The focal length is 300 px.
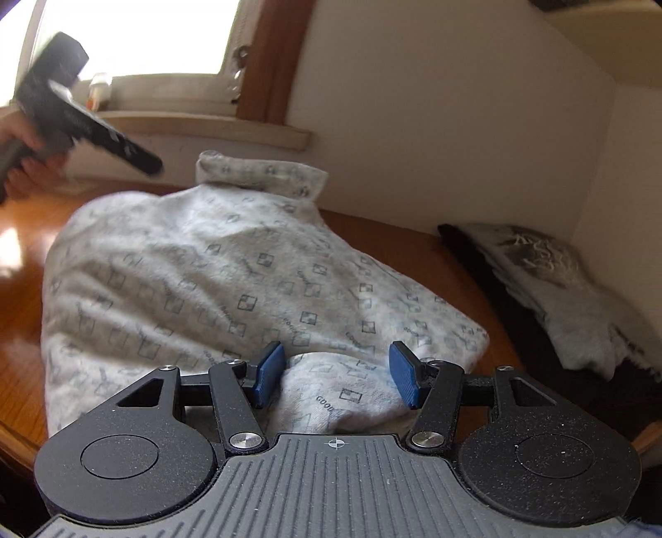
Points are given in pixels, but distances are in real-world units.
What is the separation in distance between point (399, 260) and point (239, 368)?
299 millimetres

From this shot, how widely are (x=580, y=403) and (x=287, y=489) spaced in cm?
25.0

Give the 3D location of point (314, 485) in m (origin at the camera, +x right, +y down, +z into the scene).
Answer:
(-0.005, 0.036, 0.045)

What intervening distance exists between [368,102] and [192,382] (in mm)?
423

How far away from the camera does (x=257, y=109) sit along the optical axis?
14.65 inches

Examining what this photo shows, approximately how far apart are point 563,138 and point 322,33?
45.7cm

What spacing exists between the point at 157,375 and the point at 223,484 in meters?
0.049

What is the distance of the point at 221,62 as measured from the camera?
0.428m

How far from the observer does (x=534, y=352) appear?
0.240 meters

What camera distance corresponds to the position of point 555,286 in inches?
11.73

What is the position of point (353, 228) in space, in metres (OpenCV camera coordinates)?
(0.017, -0.070, 0.431)

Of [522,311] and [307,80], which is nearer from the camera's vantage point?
[522,311]

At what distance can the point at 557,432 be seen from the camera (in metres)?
0.052

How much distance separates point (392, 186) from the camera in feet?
1.504

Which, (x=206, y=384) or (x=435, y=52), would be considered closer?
(x=206, y=384)

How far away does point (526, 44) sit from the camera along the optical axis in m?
0.340

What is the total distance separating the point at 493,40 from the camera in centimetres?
34.0

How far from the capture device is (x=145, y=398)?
70 millimetres

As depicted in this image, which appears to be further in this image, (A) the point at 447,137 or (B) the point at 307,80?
(A) the point at 447,137

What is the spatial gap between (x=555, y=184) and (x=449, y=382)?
58.2cm

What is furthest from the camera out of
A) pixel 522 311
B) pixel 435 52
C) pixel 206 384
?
pixel 435 52

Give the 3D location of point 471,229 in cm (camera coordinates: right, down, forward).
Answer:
(20.5, -7.7, 45.8)

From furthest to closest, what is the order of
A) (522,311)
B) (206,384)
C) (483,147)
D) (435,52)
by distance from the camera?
(483,147), (435,52), (522,311), (206,384)
